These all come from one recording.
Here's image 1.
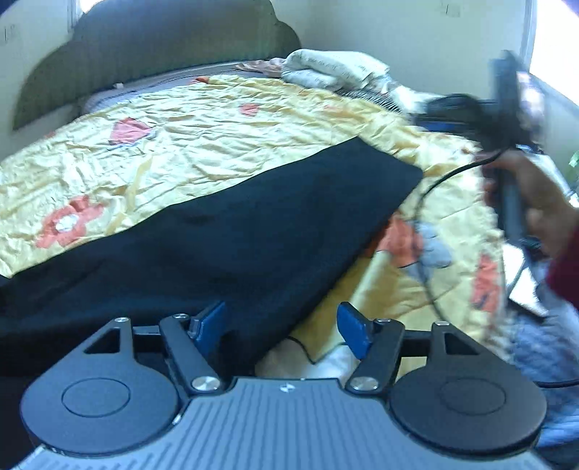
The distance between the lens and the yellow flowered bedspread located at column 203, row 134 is 41.3 cm.
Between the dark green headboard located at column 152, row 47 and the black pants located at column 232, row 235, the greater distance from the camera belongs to the dark green headboard.
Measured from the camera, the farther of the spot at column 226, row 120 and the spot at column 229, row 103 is the spot at column 229, row 103.
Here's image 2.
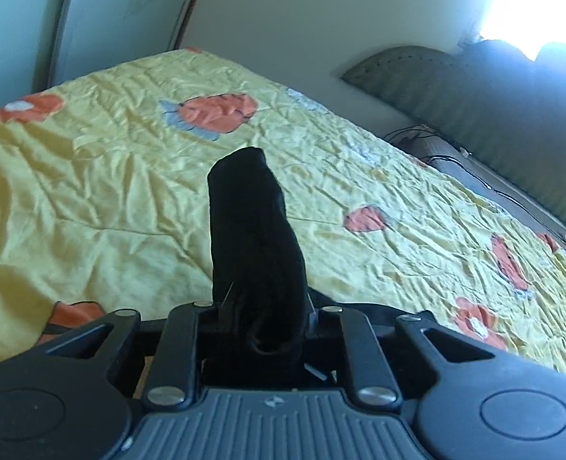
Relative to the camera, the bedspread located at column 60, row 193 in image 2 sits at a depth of 25.4 cm.
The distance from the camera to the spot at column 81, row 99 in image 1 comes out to 90.1 cm.
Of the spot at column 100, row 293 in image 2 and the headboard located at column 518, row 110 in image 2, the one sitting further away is the headboard located at column 518, row 110 in image 2.
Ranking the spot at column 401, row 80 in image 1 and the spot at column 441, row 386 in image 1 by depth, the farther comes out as the spot at column 401, row 80 in image 1.
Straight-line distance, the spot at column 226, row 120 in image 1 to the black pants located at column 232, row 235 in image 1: 32.8 cm.
